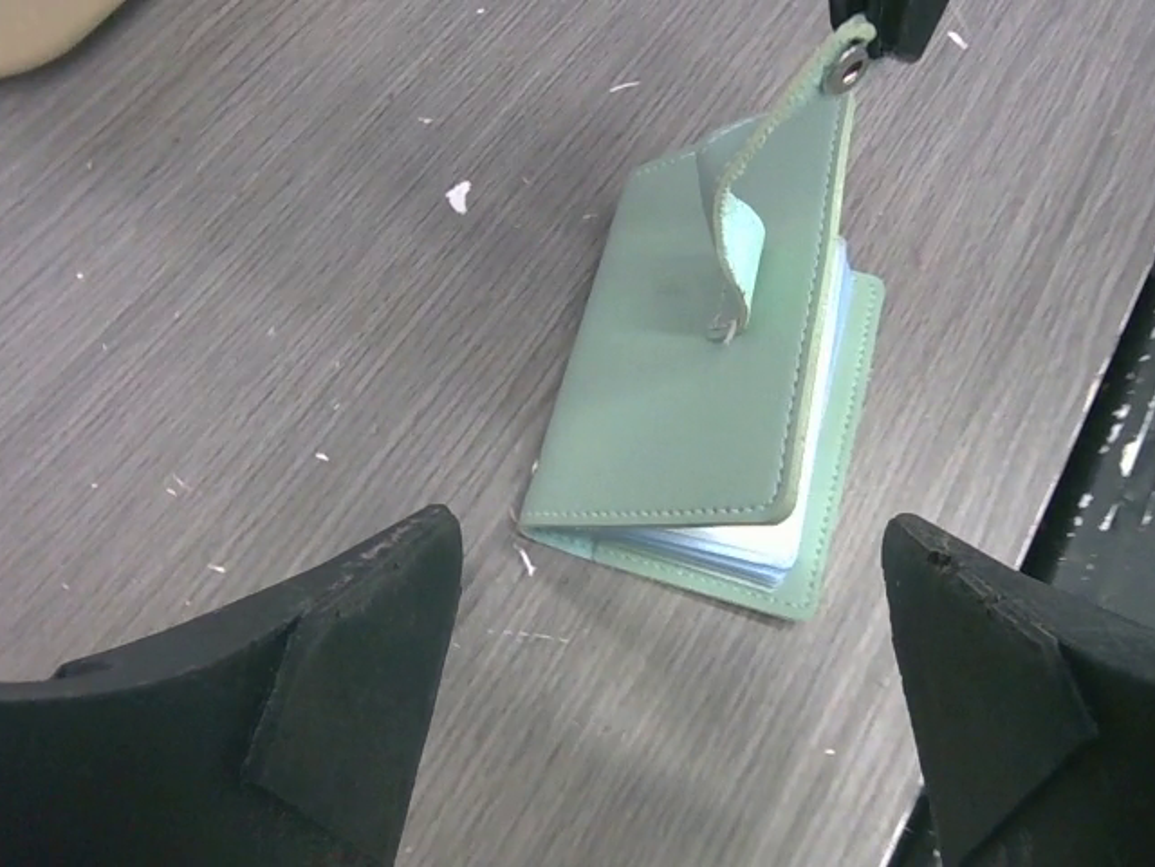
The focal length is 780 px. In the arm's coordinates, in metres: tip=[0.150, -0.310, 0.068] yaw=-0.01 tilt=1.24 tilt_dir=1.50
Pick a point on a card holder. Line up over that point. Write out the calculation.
Card holder: at (686, 409)
Where the gripper would land: (640, 579)
Offset right in the image ≈ 0.005 m
Offset up in the image ≈ 0.028 m
Image right, in the arm's axes = (cos(yaw), sin(yaw)) = (cos(-0.01), sin(-0.01)) = (1.000, -0.010)
Image up, in the arm's axes = (-sin(yaw), cos(yaw)) = (0.010, 1.000)
Move = offset right × image right + offset up × image up = 0.005 × (1.000, -0.010) + 0.028 × (0.010, 1.000) = (0.005, 0.028) m
Target = tip + move = (0.150, -0.310) + (0.005, 0.028) = (0.155, -0.282) m
Distance to move = √(0.005² + 0.028²) = 0.028 m
Lined up already (within 0.02 m)? 0.028 ≥ 0.02, so no
